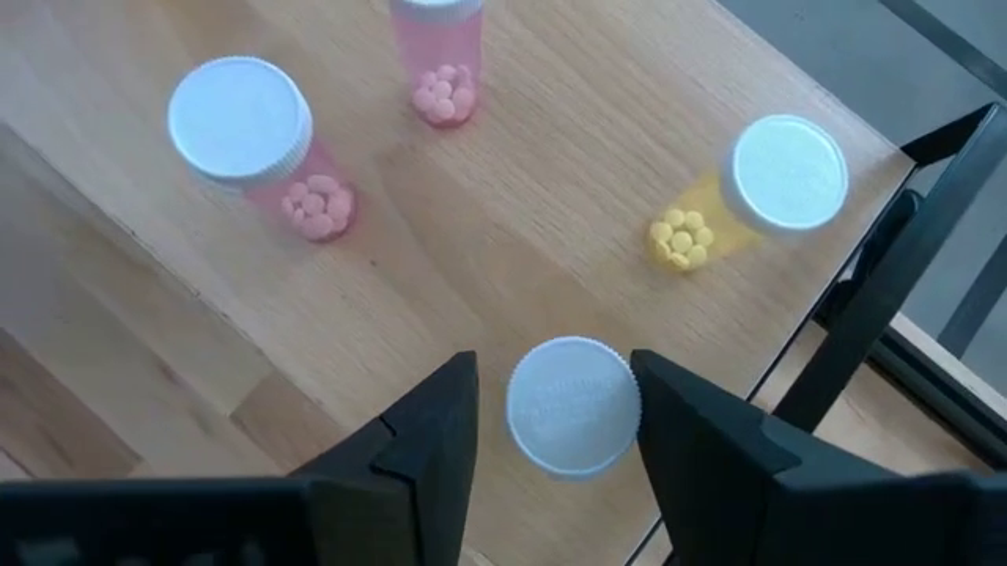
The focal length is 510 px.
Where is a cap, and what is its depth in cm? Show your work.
Position in the image: (571, 390)
Edges: (573, 337), (573, 478)
Size in the image = 478 - 337 = 141 px
Physical size ~ 2.5 cm
Distance = focal length * physical size / size in the image = 510 * 2.5 / 141 = 9.0 cm
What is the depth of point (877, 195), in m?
0.178
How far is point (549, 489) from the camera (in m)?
0.154
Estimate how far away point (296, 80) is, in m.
0.168
